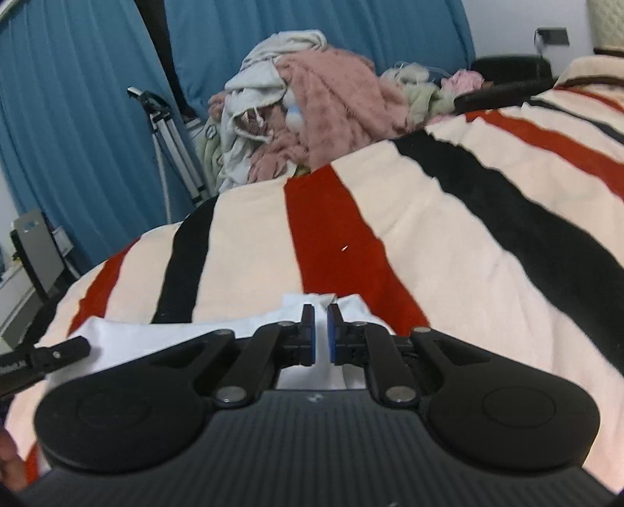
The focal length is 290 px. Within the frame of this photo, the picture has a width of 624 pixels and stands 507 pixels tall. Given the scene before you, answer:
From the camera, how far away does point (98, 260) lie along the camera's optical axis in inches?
59.16

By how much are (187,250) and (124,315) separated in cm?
14.3

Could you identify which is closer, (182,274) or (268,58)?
(182,274)

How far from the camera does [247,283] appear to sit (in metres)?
0.309

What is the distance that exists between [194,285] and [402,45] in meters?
1.769

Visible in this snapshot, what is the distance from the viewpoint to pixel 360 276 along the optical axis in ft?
0.910

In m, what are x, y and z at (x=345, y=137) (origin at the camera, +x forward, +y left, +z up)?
(0.910, -0.094, 0.348)

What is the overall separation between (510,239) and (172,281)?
42.6 centimetres

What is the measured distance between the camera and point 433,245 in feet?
0.917

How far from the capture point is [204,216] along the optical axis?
47.0 centimetres

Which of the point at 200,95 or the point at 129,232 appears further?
the point at 129,232

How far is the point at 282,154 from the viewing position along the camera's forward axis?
106.4 centimetres

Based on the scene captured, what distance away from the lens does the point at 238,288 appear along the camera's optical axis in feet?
0.999

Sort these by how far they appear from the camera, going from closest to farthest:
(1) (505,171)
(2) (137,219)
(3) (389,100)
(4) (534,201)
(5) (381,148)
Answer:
(4) (534,201) → (1) (505,171) → (5) (381,148) → (3) (389,100) → (2) (137,219)

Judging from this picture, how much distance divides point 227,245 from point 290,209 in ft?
0.350

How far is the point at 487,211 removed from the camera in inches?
11.66

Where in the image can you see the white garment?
(155, 335)

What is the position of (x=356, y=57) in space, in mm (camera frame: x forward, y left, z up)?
(1084, -175, 818)
